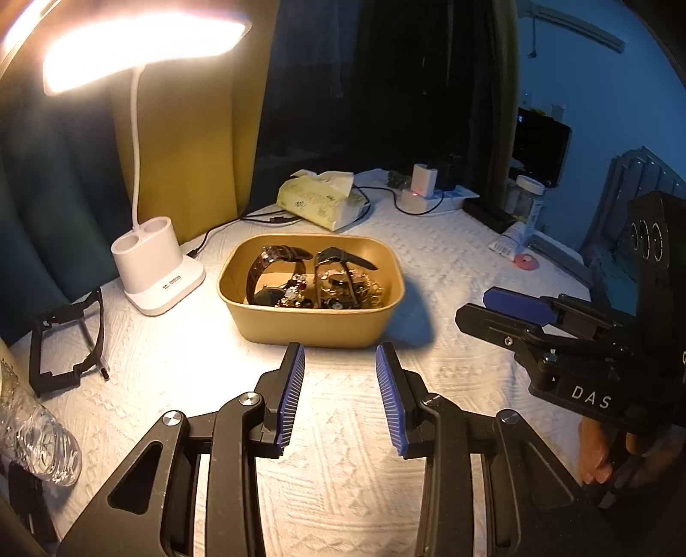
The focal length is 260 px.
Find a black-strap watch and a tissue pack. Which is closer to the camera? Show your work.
Black-strap watch: pixel (343, 257), depth ≈ 22.3 cm
Tissue pack: pixel (320, 202), depth ≈ 37.5 cm
Comparison: 22.3 < 37.5
Answer: black-strap watch
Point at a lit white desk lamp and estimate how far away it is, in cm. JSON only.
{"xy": [159, 266], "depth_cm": 26.8}
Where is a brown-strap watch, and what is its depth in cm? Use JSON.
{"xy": [257, 274], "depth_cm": 22.7}
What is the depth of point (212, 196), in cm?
36.0
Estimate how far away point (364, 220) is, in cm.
44.2
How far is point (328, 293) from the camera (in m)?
0.263
